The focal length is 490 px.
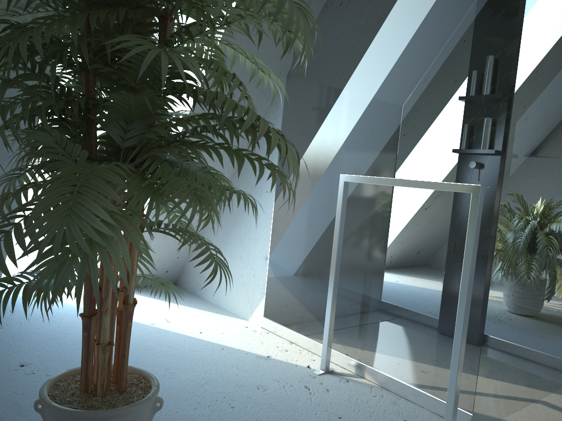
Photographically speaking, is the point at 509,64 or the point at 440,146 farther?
the point at 440,146

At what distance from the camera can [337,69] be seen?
2.27 m

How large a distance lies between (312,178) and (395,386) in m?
1.01

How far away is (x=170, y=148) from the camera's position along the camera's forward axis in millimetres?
1019

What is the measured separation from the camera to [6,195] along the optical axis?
117cm

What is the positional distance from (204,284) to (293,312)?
0.87 meters

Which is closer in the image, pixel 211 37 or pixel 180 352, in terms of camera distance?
pixel 211 37

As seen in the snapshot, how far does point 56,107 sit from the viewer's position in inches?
39.5

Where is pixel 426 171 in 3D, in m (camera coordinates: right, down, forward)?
(0.56, -0.15, 1.88)

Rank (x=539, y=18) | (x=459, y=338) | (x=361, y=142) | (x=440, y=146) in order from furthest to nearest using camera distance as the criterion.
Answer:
1. (x=539, y=18)
2. (x=361, y=142)
3. (x=440, y=146)
4. (x=459, y=338)

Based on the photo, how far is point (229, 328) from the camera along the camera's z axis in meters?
2.58

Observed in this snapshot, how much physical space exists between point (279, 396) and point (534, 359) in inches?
58.2

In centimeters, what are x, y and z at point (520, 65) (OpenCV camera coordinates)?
(129, -78, 262)

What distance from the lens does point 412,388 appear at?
6.22 feet

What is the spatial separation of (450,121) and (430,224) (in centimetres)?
39

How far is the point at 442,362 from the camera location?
181 cm

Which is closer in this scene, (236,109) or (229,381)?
(236,109)

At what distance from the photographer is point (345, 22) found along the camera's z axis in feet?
7.34

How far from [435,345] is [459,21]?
3.97 ft

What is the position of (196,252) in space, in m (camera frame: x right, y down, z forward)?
(-0.56, 0.28, 3.22)

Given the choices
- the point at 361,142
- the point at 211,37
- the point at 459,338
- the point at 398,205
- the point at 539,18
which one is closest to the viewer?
the point at 211,37

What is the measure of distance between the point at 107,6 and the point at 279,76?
157cm

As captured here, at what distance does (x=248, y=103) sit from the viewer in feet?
3.51
